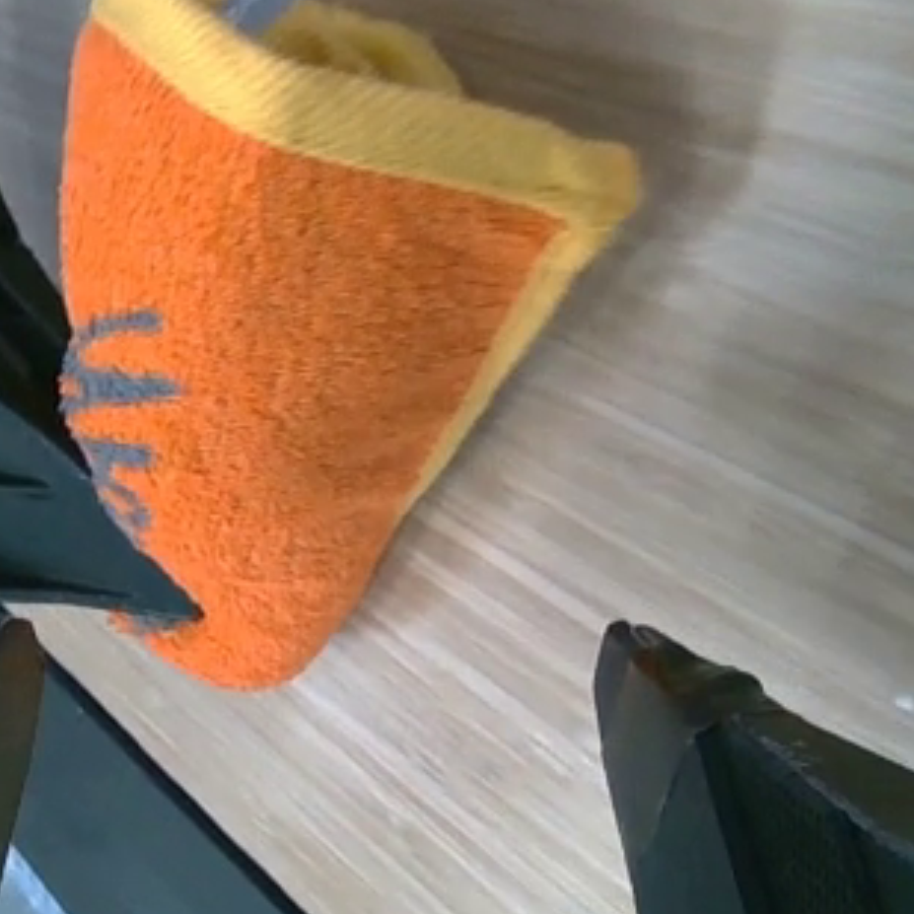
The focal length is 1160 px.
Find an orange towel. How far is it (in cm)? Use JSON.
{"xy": [323, 246], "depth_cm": 13.7}
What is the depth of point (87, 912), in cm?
40.1
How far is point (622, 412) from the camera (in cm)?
17.1
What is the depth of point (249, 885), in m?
0.307
